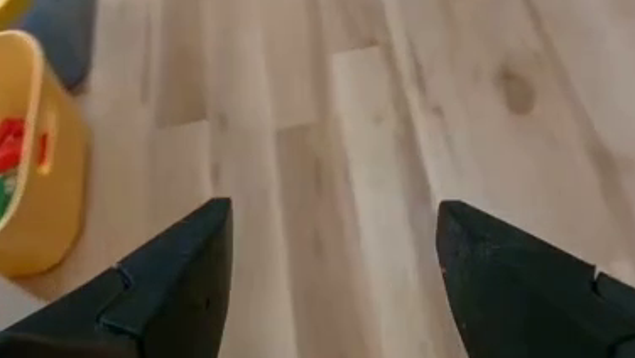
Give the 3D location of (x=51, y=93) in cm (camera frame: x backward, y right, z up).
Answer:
(-31.8, -16.1, 5.1)

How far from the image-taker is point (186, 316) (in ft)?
0.253

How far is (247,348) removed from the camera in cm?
30.5

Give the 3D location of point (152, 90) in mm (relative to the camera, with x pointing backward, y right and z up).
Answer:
(-391, -121, 65)

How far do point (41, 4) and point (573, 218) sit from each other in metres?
0.356

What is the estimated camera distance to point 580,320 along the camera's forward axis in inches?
2.54

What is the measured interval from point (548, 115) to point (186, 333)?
1.000 feet

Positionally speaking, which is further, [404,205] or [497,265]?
[404,205]

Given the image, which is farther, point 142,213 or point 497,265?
point 142,213

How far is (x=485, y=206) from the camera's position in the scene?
12.42 inches

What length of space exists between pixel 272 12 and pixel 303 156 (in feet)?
0.409

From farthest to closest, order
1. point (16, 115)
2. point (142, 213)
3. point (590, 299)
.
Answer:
1. point (16, 115)
2. point (142, 213)
3. point (590, 299)

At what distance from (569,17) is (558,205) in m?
0.133

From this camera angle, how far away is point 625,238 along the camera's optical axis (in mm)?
297

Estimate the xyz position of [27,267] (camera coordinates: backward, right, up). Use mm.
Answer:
(-319, -172, -53)

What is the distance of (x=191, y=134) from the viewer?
1.210 feet

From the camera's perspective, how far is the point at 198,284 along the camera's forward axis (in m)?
0.082

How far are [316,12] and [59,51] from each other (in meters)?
0.186

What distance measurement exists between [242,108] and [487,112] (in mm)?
159

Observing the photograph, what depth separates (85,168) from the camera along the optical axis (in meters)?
0.361

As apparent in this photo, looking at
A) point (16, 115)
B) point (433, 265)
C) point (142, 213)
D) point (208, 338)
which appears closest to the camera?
point (208, 338)

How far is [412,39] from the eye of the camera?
37.1 cm

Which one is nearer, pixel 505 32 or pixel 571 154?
pixel 571 154
